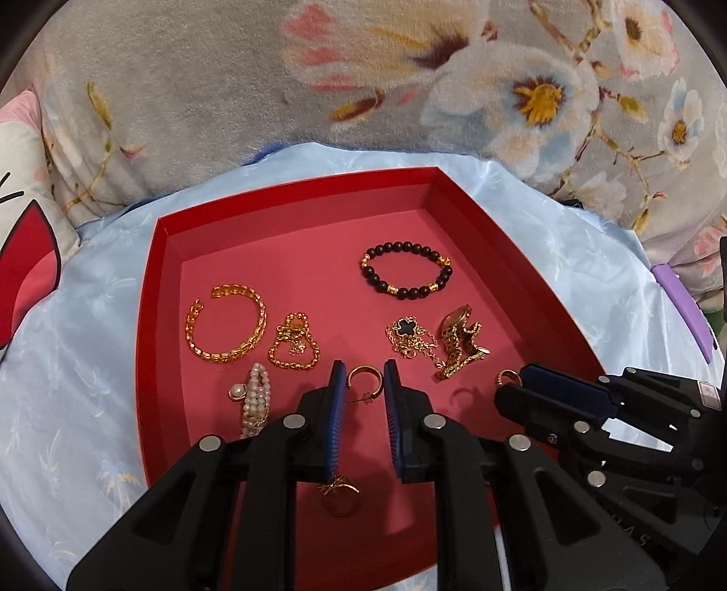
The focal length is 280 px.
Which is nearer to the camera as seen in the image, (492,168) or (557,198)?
(492,168)

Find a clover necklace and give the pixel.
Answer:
(406,334)

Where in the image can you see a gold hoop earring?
(364, 374)

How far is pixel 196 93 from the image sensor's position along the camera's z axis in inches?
7.13

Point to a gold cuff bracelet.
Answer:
(227, 330)

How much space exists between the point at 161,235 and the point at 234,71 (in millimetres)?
165

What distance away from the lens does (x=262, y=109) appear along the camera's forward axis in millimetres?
218

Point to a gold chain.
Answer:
(293, 348)

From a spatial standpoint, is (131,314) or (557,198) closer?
(131,314)

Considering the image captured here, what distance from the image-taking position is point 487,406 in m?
0.15

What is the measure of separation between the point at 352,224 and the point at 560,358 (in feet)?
0.65

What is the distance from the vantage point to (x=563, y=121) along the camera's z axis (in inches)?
8.44

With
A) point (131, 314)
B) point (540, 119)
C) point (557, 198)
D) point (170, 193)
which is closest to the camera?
point (131, 314)

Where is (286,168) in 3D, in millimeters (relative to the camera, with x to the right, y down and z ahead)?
(-76, -123, 247)

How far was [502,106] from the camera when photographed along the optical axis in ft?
0.71

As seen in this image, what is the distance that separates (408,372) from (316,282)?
0.09 m

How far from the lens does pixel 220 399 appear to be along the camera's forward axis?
0.14m

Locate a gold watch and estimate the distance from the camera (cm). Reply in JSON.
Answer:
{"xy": [458, 346], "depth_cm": 16.7}

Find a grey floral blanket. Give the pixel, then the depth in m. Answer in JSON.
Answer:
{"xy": [363, 68], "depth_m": 0.191}

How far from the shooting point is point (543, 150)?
0.844 feet

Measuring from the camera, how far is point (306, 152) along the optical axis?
0.825 ft

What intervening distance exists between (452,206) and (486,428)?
0.18 meters

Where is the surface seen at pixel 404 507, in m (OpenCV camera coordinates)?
(0.022, 0.112, 0.115)
